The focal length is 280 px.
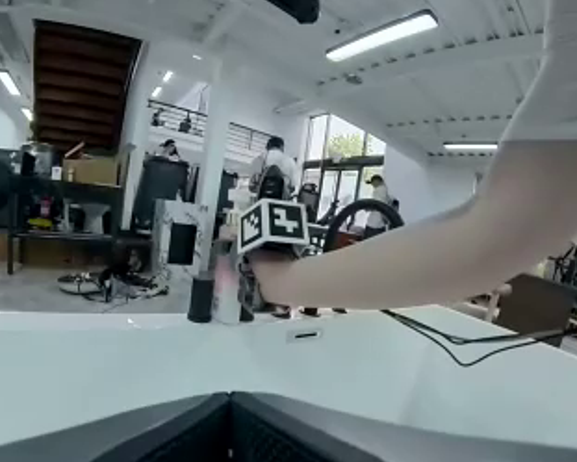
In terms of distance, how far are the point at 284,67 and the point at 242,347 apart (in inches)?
163.06

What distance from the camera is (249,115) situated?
244.09 inches

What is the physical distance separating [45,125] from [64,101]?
608 millimetres

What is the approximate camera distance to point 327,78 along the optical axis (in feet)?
13.25

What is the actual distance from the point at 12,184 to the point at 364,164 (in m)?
6.03

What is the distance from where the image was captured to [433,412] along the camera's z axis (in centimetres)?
89.6

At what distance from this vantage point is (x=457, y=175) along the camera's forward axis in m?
6.01

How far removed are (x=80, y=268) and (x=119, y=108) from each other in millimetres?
2596

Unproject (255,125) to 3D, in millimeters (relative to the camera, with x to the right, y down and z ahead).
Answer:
(-717, -2460, 6275)

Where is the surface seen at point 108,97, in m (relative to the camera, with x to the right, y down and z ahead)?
(-2.584, -2.089, 3.442)

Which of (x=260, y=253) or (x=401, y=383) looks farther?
(x=401, y=383)

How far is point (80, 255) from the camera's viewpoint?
2.47m

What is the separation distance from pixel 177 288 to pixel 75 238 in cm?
109.9

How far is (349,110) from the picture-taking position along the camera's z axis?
185.22 inches

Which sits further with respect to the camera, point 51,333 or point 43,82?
point 43,82

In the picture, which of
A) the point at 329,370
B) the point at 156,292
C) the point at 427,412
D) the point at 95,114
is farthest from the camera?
the point at 95,114

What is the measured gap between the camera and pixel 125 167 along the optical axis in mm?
2769

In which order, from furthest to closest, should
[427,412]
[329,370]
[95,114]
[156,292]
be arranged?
[95,114] → [156,292] → [427,412] → [329,370]

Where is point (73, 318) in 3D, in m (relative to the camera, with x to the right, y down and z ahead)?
(-0.378, 0.152, 0.385)

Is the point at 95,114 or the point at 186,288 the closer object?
the point at 186,288

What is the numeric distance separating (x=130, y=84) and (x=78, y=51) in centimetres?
84.5

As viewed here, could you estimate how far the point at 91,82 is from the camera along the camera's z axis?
3070mm

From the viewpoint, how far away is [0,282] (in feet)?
4.91
